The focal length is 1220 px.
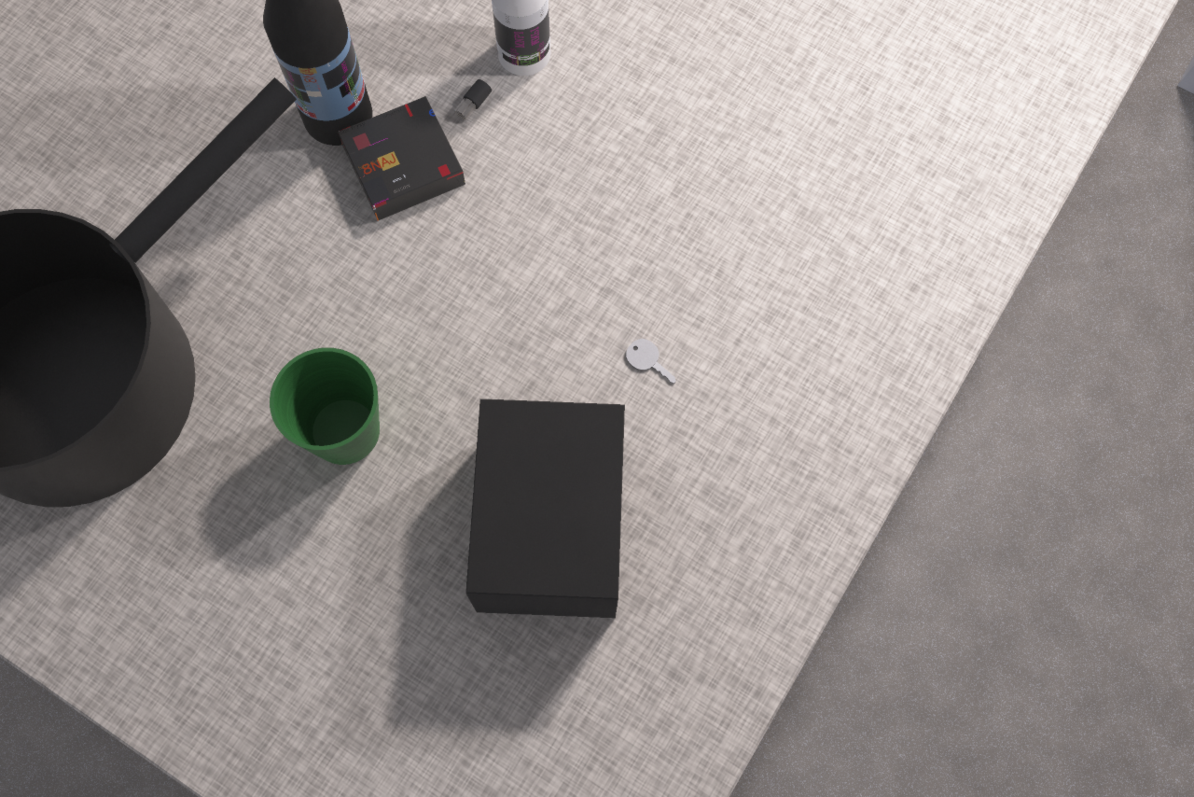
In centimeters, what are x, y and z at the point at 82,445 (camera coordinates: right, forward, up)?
(-35.6, 84.6, -3.3)

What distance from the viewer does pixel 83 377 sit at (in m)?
0.97

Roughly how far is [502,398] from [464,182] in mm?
193

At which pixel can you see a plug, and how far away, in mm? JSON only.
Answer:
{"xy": [473, 99], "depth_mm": 1046}

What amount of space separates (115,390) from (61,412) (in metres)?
0.04

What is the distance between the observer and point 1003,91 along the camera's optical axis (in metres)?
1.07

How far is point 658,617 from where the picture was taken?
36.27 inches

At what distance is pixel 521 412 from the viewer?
2.882 ft

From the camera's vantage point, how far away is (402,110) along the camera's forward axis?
102.7 cm

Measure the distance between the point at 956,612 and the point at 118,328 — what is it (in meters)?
1.17

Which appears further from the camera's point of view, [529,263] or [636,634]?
[529,263]

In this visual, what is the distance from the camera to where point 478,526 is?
2.794ft

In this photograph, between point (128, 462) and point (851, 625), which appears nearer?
point (128, 462)

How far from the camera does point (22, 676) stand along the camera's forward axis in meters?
1.64

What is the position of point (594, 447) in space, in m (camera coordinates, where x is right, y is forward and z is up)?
(-0.002, 0.870, -0.035)

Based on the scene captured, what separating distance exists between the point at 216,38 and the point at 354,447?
1.391 ft

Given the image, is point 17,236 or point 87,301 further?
point 87,301

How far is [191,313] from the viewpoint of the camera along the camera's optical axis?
3.267 ft
